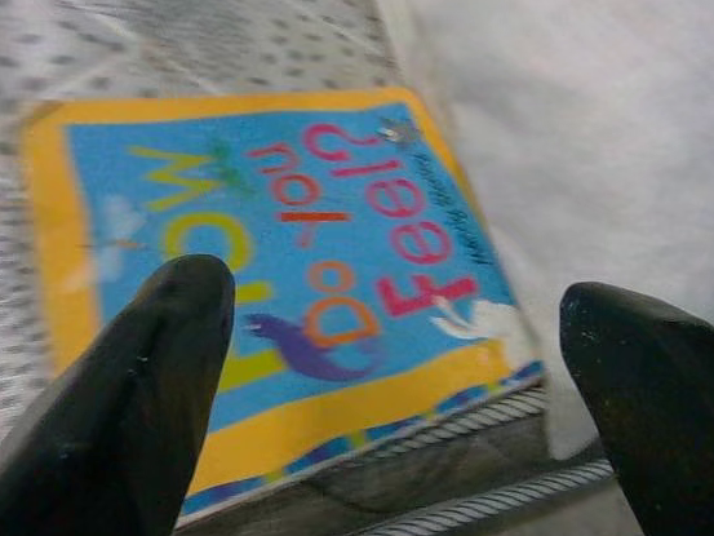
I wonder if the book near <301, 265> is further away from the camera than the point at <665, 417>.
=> Yep
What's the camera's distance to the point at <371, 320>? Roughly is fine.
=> 20 centimetres
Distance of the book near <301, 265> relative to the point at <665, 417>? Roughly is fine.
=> 15 centimetres
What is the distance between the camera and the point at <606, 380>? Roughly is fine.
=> 9 centimetres
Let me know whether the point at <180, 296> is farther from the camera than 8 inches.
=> Nope
